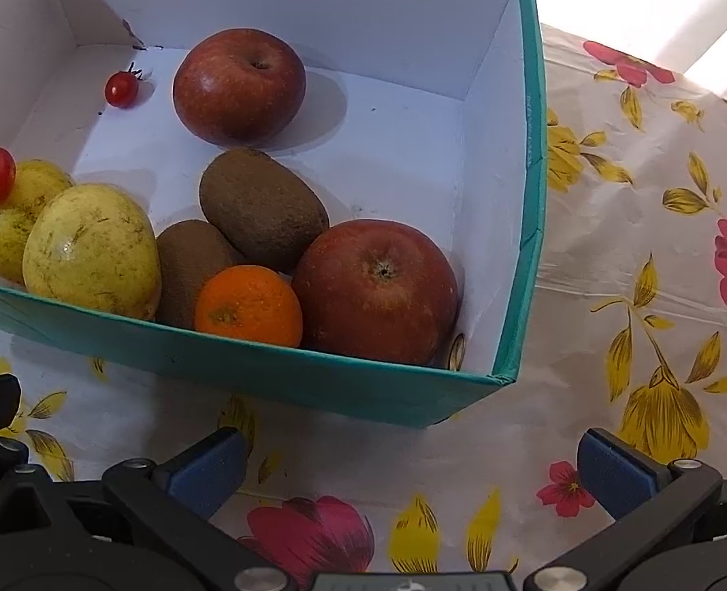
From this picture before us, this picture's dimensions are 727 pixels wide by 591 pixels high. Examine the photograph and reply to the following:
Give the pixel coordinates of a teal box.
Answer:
(335, 381)

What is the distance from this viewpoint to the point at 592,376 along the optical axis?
9.57 inches

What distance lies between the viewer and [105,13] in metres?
0.263

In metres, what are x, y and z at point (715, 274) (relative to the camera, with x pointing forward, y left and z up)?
(0.279, -0.233, 0.016)

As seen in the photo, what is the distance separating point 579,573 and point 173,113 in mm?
299

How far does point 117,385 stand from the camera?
22.1cm

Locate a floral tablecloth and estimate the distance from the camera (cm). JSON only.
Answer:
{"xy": [710, 262], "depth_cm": 28.2}

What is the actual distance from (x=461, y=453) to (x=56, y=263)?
19.0cm

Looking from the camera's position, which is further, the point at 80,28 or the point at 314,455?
the point at 80,28

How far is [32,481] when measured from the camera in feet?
0.247

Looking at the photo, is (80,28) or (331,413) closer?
(331,413)

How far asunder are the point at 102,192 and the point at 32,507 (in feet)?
0.423

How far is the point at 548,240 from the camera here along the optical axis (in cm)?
27.0

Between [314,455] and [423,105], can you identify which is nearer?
[314,455]

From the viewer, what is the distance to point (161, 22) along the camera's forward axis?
0.888 feet

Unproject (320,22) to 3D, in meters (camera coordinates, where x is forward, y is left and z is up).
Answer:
(0.260, 0.027, 0.155)

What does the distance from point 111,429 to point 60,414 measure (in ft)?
0.100

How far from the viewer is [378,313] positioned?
189 mm

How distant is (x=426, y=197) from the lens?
27.2 centimetres
